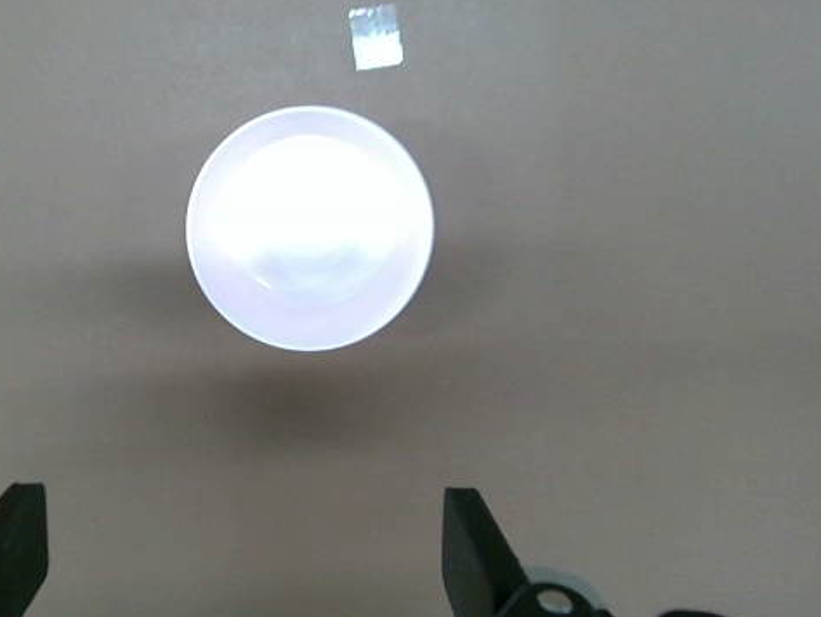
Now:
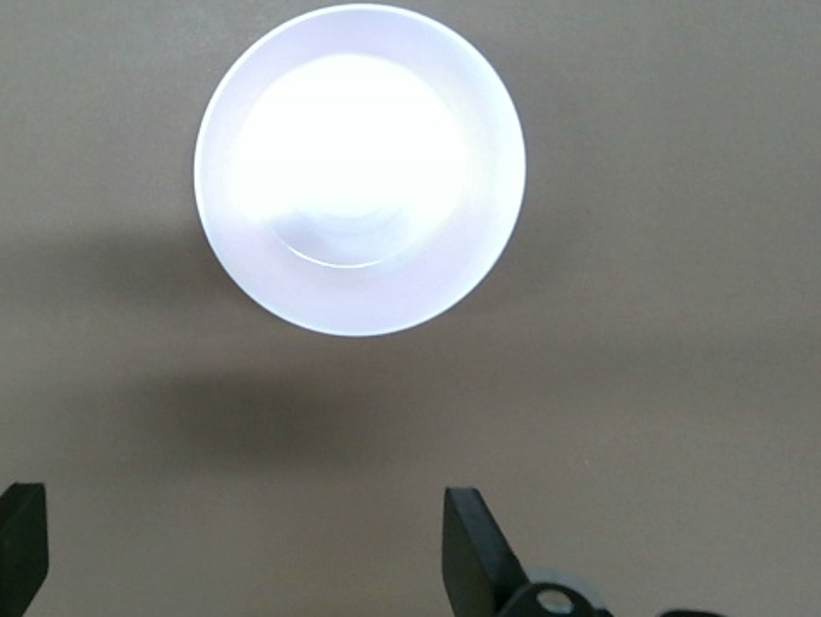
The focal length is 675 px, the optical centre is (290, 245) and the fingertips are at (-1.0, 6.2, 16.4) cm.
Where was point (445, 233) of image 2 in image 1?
[382, 272]
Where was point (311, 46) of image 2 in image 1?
[277, 132]
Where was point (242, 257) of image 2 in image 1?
[225, 291]
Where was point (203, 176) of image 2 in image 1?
[193, 230]
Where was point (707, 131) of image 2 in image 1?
[595, 195]
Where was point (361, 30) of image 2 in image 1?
[313, 123]
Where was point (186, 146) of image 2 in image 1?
[185, 204]
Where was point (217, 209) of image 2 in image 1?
[205, 255]
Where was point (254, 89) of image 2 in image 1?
[234, 164]
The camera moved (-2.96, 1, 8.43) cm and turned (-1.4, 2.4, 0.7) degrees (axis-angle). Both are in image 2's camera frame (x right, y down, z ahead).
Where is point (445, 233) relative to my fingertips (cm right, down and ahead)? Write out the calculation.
Match in image 1: (382, 272)
Lens distortion: small
Without the rotation = (382, 272) rotated by (1.4, -2.4, -0.7) degrees = (354, 254)
Shift in x = 354 - 445 = -91 px
Pixels from centre = 354 - 290 = 64 px
Depth = (focal length * move right - pixels from centre * move ahead) / shift = (675 * (-2.96) - 64 * 8.43) / (-91) = (-1998 - 539.52) / (-91) = -2537.52 / (-91) = 27.9 cm
Right of the camera = (x - centre x) * depth / focal length = (445 - 290) * 27.9 / 675 = 6.4 cm
Down from the camera = (y - centre y) * depth / focal length = (233 - 245) * 27.9 / 675 = -0.5 cm
Offset = (right, down, depth) - fingertips = (6.4, -0.5, 27.9) - (-1.0, 6.2, 16.4) = (7.4, -6.7, 11.5) cm
Between the fingers? no
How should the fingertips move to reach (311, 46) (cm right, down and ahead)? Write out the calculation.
Match in image 1: (277, 132)
Lens distortion: small
Without the rotation = (277, 132) rotated by (1.4, -2.4, -0.7) degrees = (247, 115)
Shift in y = 115 - 46 = 69 px
Pixels from centre = 115 - 245 = -130 px
Depth = (focal length * move down - pixels from centre * move ahead) / shift = (675 * 1 - (-130) * 8.43) / 69 = (675 - (-1095.9)) / 69 = 1770.9 / 69 = 25.7 cm
Right of the camera = (x - centre x) * depth / focal length = (311 - 290) * 25.7 / 675 = 0.8 cm
Down from the camera = (y - centre y) * depth / focal length = (46 - 245) * 25.7 / 675 = -7.6 cm
Offset = (right, down, depth) - fingertips = (0.8, -7.6, 25.7) - (-1.0, 6.2, 16.4) = (1.8, -13.8, 9.3) cm
Between the fingers? no
